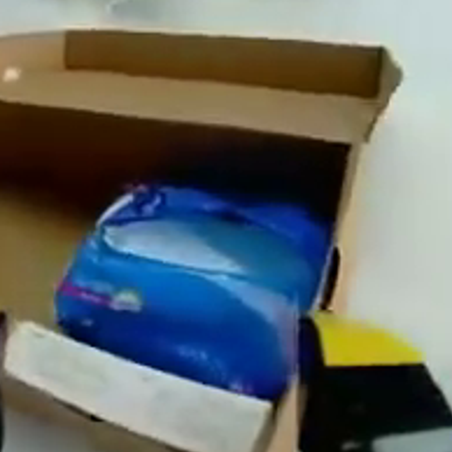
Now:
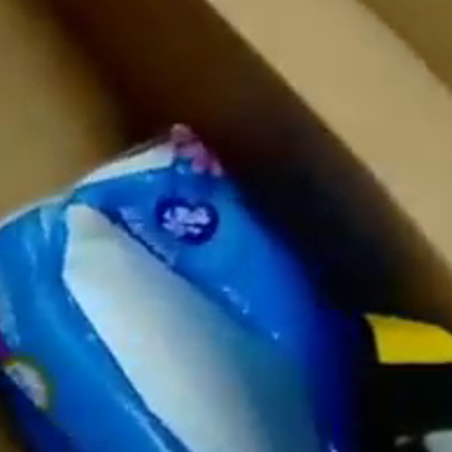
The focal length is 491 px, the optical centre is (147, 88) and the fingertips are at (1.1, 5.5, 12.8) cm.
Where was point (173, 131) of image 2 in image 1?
[125, 189]
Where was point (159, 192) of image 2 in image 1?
[133, 204]
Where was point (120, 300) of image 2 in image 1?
[150, 237]
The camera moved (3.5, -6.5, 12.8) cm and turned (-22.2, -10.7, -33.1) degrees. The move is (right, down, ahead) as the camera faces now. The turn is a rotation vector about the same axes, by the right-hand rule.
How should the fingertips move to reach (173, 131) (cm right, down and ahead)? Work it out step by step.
In image 1: (125, 189)
Lens distortion: small
Corrected for the turn = (125, 189) rotated by (22.2, 10.7, 33.1) degrees = (216, 4)
Shift in y = 4 − 131 = -127 px
Pixels from centre = 4 − 88 = -84 px
Depth = (focal length × move down − pixels from centre × move ahead) / shift = (491 × (-6.5) − (-84) × 12.8) / (-127) = (-3191.5 − (-1075.2)) / (-127) = -2116.3 / (-127) = 16.7 cm
Right of the camera = (x − centre x) × depth / focal length = (173 − 147) × 16.7 / 491 = 0.9 cm
Down from the camera = (y − centre y) × depth / focal length = (131 − 88) × 16.7 / 491 = 1.5 cm
From the fingertips = (right, down, depth) − fingertips = (0.9, 1.5, 16.7) − (1.1, 5.5, 12.8) = (-0.2, -4.0, 3.9) cm
Between the fingers? no
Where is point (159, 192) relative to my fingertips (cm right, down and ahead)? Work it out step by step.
In image 1: (133, 204)
Lens distortion: small
Corrected for the turn = (133, 204) rotated by (22.2, 10.7, 33.1) degrees = (214, 21)
Shift in y = 21 − 192 = -171 px
Pixels from centre = 21 − 88 = -67 px
Depth = (focal length × move down − pixels from centre × move ahead) / shift = (491 × (-6.5) − (-67) × 12.8) / (-171) = (-3191.5 − (-857.6)) / (-171) = -2333.9 / (-171) = 13.6 cm
Right of the camera = (x − centre x) × depth / focal length = (159 − 147) × 13.6 / 491 = 0.3 cm
Down from the camera = (y − centre y) × depth / focal length = (192 − 88) × 13.6 / 491 = 2.9 cm
From the fingertips = (right, down, depth) − fingertips = (0.3, 2.9, 13.6) − (1.1, 5.5, 12.8) = (-0.8, -2.6, 0.8) cm
Between the fingers? no
